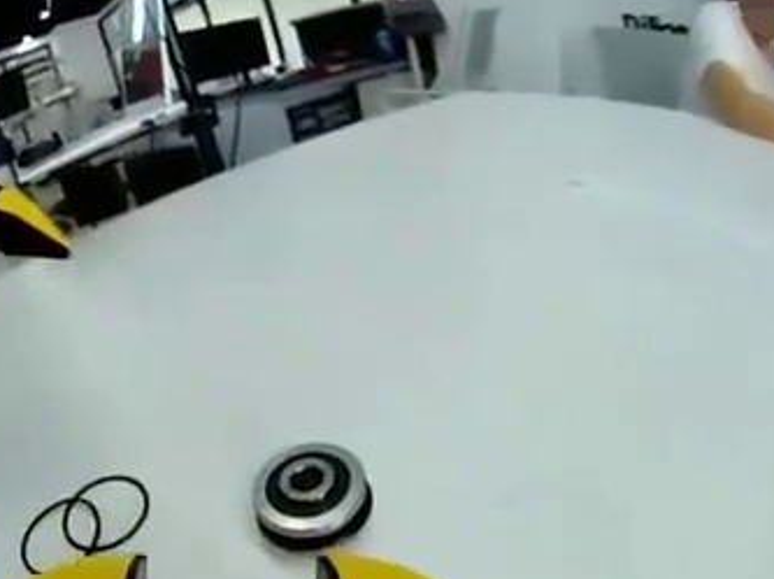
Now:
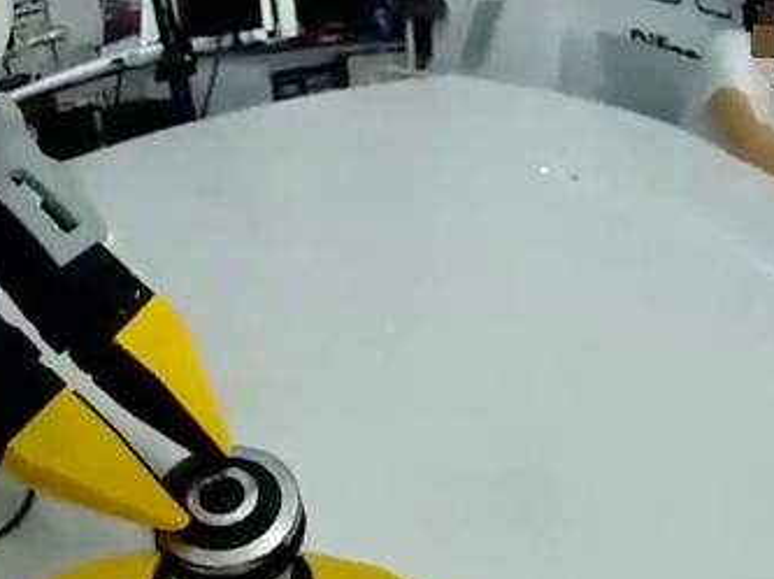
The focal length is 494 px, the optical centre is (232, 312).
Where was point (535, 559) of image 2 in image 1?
[557, 502]
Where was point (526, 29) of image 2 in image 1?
[524, 32]
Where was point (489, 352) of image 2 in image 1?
[508, 348]
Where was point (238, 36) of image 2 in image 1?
[248, 75]
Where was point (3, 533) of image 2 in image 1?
[124, 540]
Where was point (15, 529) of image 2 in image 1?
[134, 535]
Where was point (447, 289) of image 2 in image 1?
[469, 301]
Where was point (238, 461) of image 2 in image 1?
[316, 453]
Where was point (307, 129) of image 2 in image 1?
[331, 165]
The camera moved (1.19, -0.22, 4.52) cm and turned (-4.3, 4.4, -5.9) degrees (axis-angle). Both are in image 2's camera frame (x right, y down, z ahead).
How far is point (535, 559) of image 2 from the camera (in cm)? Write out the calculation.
Same point in image 1: (557, 502)
Lens distortion: too large to triangulate
Estimated depth ≈ 11.1 cm
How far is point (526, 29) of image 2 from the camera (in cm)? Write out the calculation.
Same point in image 1: (524, 32)
Lens distortion: too large to triangulate
Estimated depth ≈ 165.3 cm
